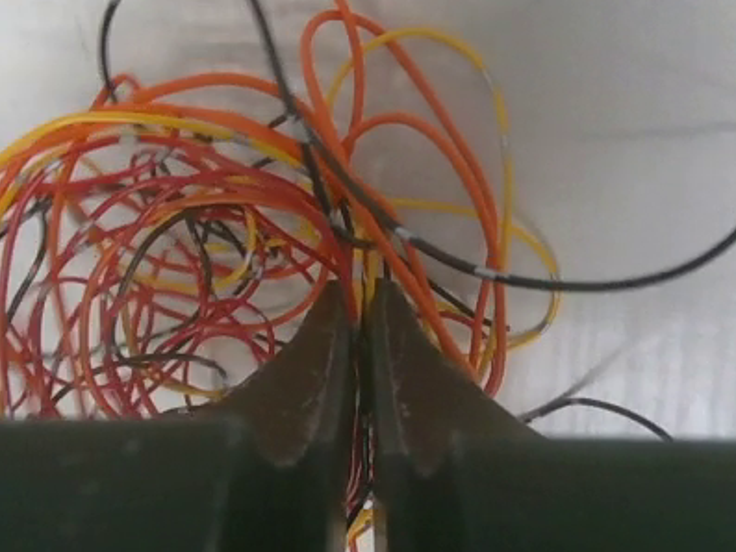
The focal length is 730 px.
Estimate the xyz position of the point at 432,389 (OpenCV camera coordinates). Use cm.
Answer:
(0.8, 1.4, 9.0)

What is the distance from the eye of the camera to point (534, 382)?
0.175m

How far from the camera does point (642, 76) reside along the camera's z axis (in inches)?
5.14

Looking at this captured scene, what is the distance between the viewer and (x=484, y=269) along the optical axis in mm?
159

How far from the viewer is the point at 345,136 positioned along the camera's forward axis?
0.154 meters

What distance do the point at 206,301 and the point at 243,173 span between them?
0.128ft

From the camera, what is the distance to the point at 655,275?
0.148 meters

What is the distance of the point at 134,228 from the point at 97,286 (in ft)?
0.057

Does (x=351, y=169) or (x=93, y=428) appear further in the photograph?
(x=351, y=169)

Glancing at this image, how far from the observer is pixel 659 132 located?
0.135 meters

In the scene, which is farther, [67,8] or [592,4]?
[67,8]

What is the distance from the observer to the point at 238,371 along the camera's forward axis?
194 mm

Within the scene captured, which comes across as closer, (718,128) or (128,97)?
(718,128)

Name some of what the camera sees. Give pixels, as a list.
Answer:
- cables (197, 232)

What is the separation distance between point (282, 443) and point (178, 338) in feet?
0.397

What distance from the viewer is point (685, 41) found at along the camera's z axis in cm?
12.5

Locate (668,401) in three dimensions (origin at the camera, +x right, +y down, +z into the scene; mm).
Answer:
(68, 28, 166)
